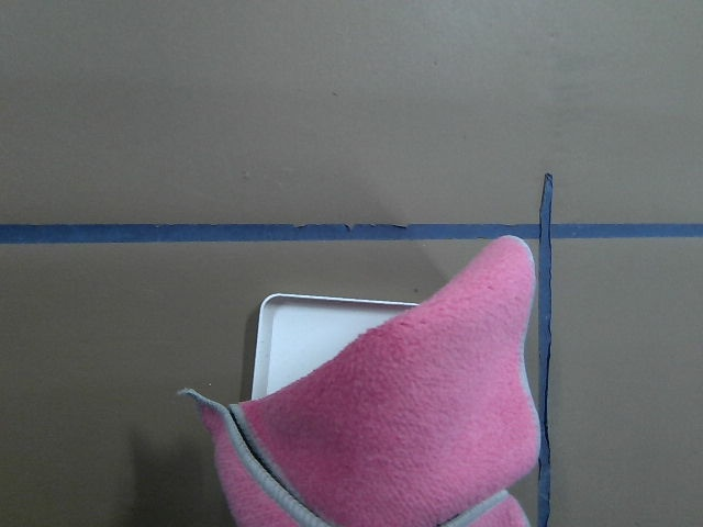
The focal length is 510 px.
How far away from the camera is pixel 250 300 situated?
295mm

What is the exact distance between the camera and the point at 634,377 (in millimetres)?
368

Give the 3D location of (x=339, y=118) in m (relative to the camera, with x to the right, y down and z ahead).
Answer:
(-0.007, -0.089, 0.305)

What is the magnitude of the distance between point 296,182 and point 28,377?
17.7 cm

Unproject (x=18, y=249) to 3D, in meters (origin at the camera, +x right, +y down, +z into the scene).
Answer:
(-0.173, -0.009, 0.264)

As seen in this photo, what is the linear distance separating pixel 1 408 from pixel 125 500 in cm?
8.1

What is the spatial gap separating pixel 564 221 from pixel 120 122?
282mm

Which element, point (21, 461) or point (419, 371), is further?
point (21, 461)

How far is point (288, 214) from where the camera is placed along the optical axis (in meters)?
0.299

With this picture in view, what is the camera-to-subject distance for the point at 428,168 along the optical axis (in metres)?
0.321

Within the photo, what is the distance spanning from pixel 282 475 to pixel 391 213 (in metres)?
0.178

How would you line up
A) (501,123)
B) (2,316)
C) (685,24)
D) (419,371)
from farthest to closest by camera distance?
(685,24) > (501,123) > (2,316) > (419,371)

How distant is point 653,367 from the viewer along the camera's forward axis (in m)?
0.372

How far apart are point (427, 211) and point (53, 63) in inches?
8.77

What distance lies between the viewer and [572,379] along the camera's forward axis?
355 millimetres

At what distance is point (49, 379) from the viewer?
0.887 ft

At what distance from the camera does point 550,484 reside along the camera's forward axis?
35.3 centimetres

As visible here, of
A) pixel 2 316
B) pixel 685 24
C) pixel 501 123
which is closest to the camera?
pixel 2 316

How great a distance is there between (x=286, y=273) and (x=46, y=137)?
0.144 meters

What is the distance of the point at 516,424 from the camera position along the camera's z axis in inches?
7.40

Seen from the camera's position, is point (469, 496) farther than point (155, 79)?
No

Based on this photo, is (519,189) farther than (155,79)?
Yes

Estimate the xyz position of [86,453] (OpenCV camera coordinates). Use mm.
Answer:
(-144, 102, 276)
